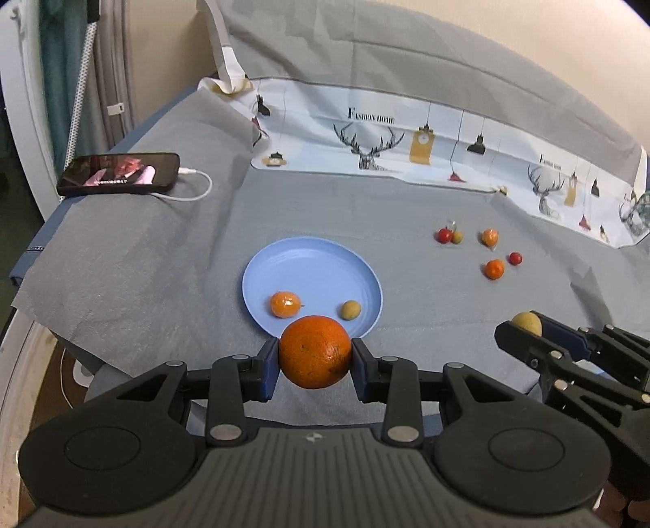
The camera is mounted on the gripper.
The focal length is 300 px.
How much distance separates the camera from the printed white sheet at (427, 138)?
[A] 7492 millimetres [B] 725 millimetres [C] 3439 millimetres [D] 1579 millimetres
[B] 725 millimetres
How much distance separates the camera from the phone at (118, 174)?
[A] 294 millimetres [B] 162 millimetres [C] 533 millimetres [D] 90 millimetres
[A] 294 millimetres
How much distance separates the camera from the blue plate at (309, 260)?
[A] 475 millimetres [B] 81 millimetres [C] 263 millimetres [D] 146 millimetres
[A] 475 millimetres
How much distance separates the camera from the small wrapped orange fruit at (285, 305)?
[A] 387 millimetres [B] 652 millimetres [C] 1098 millimetres
[A] 387 millimetres
How much distance separates the camera from the big orange at (315, 351)?
[A] 127 millimetres [B] 502 millimetres [C] 253 millimetres
[A] 127 millimetres
How much distance separates the camera from the grey cloth at (406, 203)?
[A] 643 millimetres [B] 1145 millimetres
[A] 643 millimetres
What's the spatial distance between the small wrapped orange fruit at (285, 305) and the blue plate at (309, 260)?
[A] 159 millimetres [B] 228 millimetres [C] 111 millimetres
[C] 111 millimetres
depth of the point at (236, 182)
[A] 1097 millimetres [B] 517 millimetres
[B] 517 millimetres
